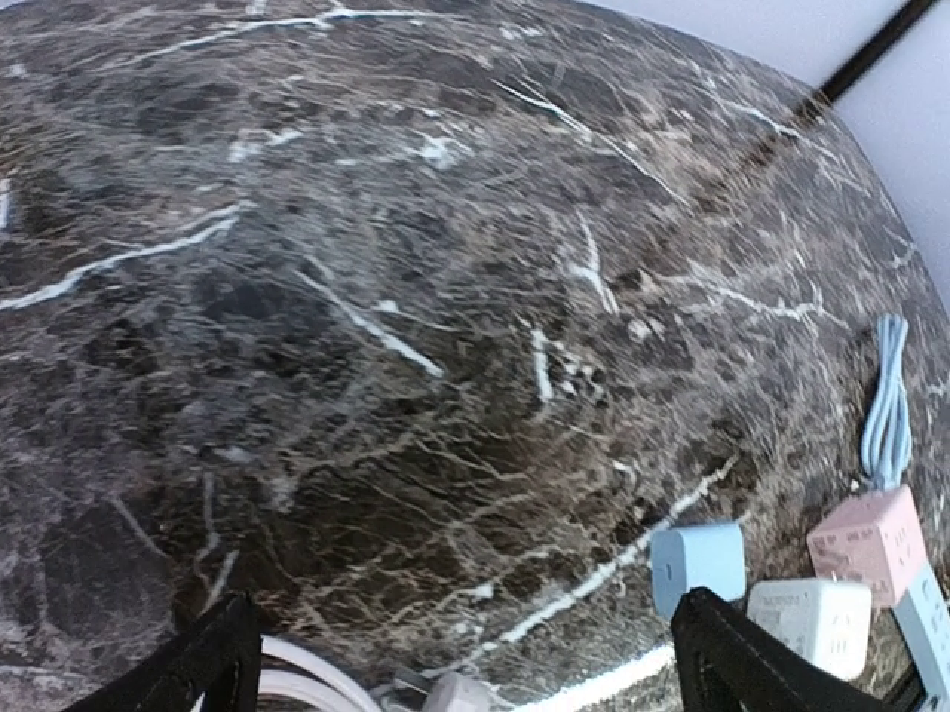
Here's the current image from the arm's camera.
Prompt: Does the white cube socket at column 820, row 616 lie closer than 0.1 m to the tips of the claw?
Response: nope

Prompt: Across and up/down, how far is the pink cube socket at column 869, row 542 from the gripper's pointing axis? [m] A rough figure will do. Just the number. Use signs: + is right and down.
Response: 0.24, 0.10

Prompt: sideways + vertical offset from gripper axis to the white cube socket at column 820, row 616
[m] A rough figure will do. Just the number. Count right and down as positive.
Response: 0.17, 0.11

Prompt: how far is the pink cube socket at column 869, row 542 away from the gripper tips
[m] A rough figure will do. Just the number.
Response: 0.28

